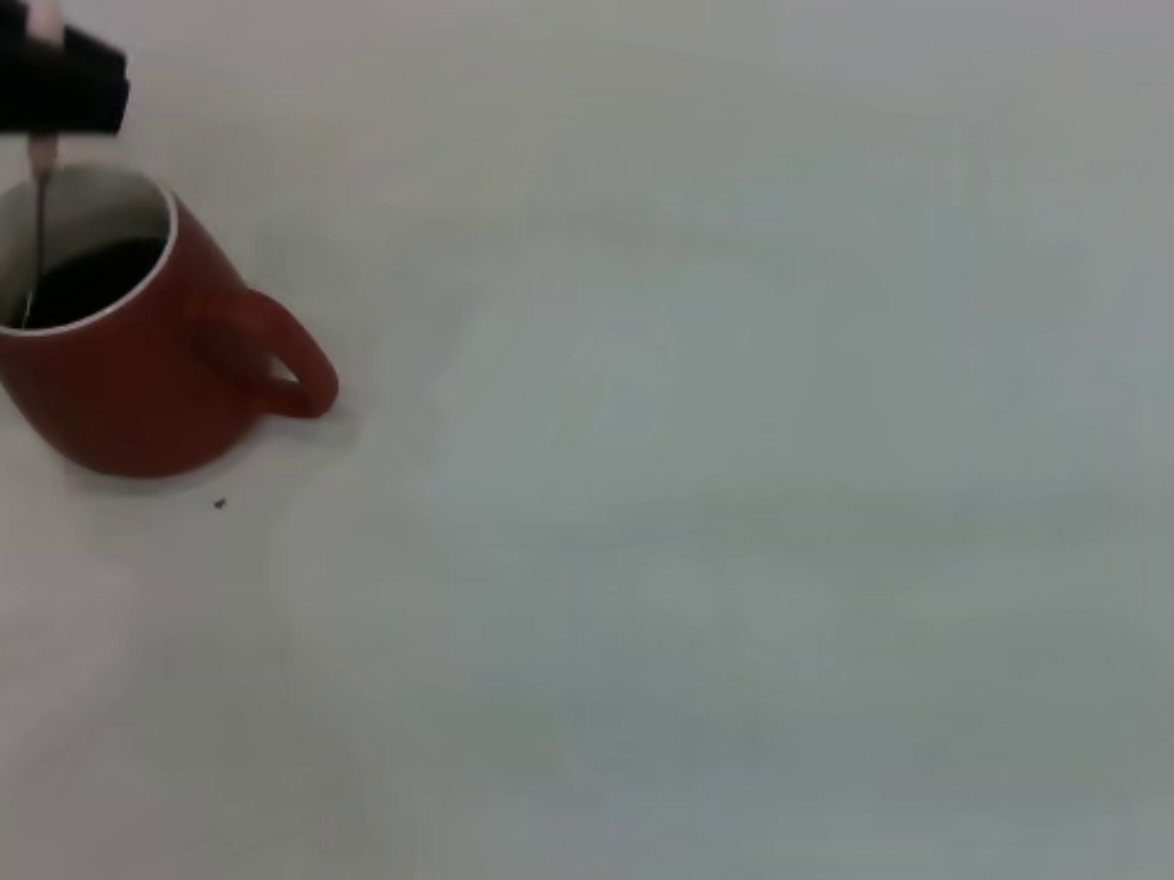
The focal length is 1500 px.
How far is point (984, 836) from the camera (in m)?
0.511
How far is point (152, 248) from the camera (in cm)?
57.1
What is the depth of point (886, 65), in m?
0.706
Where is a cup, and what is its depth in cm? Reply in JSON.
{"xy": [124, 349], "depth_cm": 52.8}
